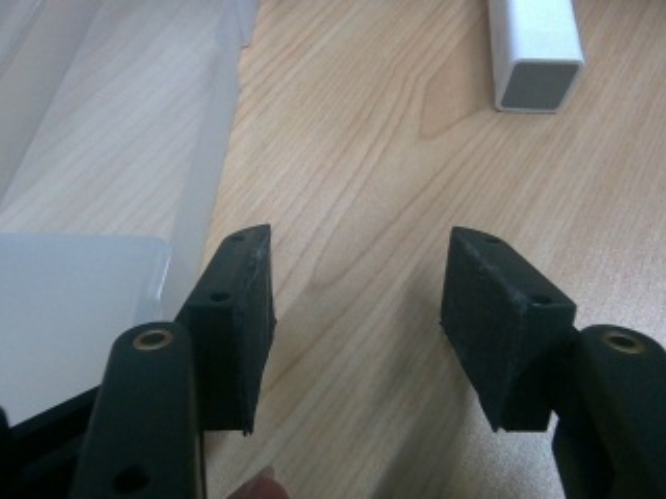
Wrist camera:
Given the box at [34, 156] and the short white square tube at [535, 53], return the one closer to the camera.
the short white square tube
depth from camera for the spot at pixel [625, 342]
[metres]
0.067 metres
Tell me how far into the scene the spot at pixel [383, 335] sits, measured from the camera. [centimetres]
11.2 centimetres
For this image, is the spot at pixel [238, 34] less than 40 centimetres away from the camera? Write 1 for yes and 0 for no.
1
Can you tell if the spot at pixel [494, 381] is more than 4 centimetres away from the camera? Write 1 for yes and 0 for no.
1
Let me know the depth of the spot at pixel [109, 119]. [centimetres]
15.3 centimetres
